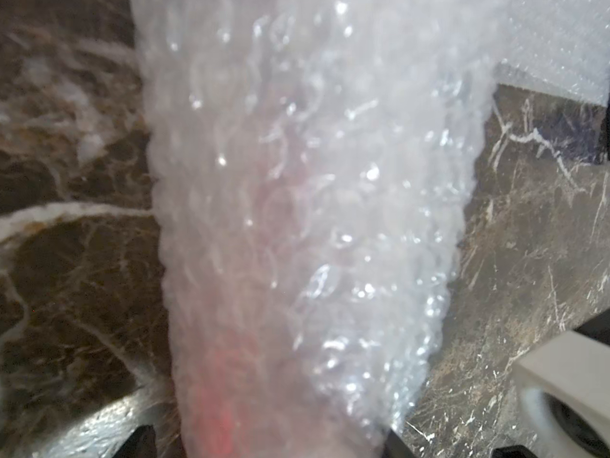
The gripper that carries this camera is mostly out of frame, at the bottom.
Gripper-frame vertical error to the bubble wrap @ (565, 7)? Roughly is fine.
13cm up
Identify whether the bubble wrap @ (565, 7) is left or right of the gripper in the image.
right
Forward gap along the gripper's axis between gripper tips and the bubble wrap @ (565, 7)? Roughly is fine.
approximately 19cm
